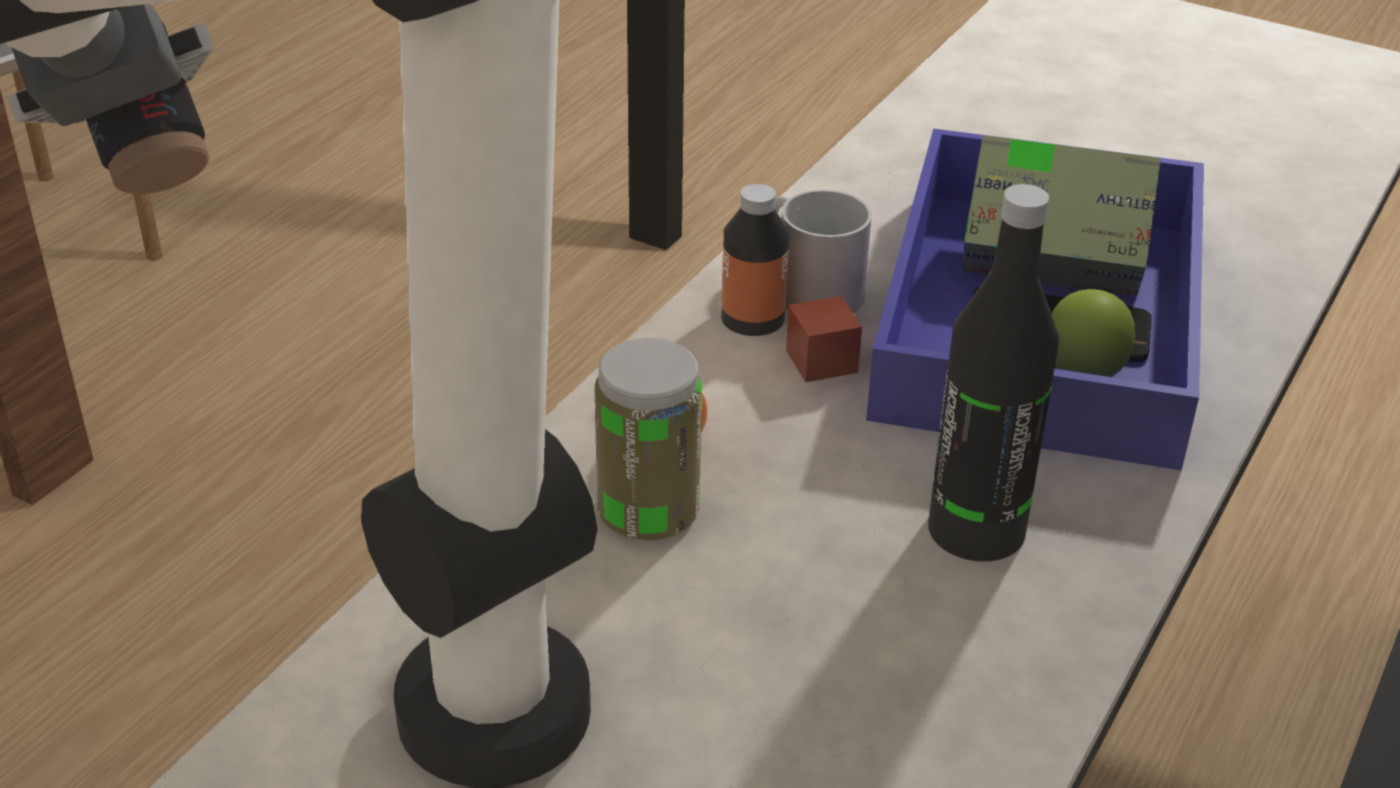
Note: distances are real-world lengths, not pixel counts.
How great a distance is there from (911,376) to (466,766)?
509 millimetres

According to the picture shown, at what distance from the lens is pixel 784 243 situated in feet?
5.00

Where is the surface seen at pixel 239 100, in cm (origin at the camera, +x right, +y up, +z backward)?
(-94.2, 60.0, -359.3)

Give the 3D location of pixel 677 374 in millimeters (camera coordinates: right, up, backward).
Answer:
(-16, 14, -1285)

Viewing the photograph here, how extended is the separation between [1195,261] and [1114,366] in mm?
141

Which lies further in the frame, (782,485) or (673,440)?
(782,485)

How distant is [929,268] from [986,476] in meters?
0.41

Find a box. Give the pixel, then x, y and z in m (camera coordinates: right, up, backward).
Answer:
[1079, 211], at (0.345, 0.166, -1.595)

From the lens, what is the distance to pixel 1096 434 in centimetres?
142.9

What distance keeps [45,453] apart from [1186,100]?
1679 mm

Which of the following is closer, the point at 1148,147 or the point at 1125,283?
the point at 1125,283

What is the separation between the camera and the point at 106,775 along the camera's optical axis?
2193 mm

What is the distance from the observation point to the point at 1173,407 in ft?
4.58

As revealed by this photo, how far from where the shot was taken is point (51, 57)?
1111 mm

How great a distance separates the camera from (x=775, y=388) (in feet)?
4.95

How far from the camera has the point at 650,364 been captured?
1295 millimetres

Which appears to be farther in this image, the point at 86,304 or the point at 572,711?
the point at 86,304

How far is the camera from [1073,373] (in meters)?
1.41
